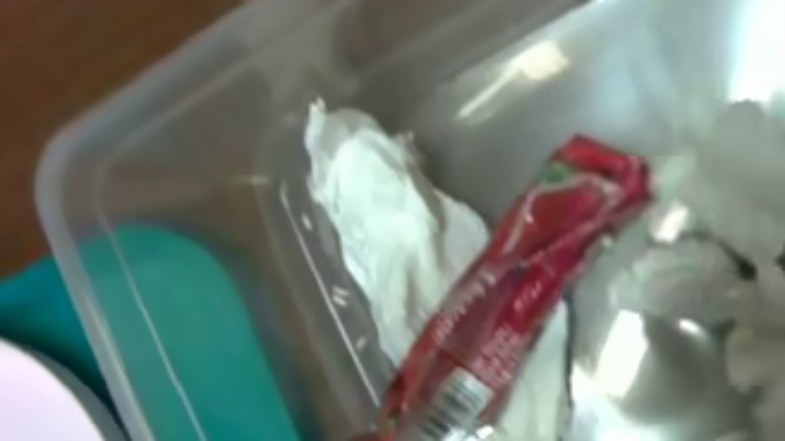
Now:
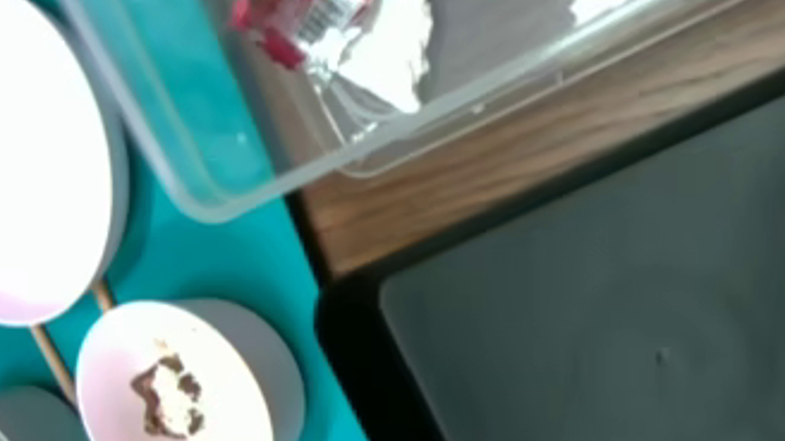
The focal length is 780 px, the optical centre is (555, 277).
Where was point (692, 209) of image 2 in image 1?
out of view
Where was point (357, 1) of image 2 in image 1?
[485, 394]
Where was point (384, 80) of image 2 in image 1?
out of view
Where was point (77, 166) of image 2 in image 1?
out of view
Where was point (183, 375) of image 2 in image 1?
out of view
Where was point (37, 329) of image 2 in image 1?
out of view
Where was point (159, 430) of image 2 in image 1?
out of view
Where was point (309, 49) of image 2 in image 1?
out of view
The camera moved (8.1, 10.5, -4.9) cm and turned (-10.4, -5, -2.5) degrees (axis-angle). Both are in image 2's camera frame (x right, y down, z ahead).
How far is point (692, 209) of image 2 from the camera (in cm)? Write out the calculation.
Match in image 1: out of view, so can't triangulate
Depth by eye ~ 32.3 cm
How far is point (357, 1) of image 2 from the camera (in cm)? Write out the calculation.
Match in image 1: (485, 394)
Lens distortion: small
Without the rotation = (485, 394) rotated by (10.4, 5, 2.5) degrees = (552, 250)
Disparity in y = 250 - 1 = 249 px
Pixels from centre = 250 - 277 = -27 px
Depth = (focal length * move down - pixels from centre * move ahead) / disparity = (780 * 10.5 - (-27) * (-4.9)) / 249 = (8190 - 132.3) / 249 = 8057.7 / 249 = 32.4 cm
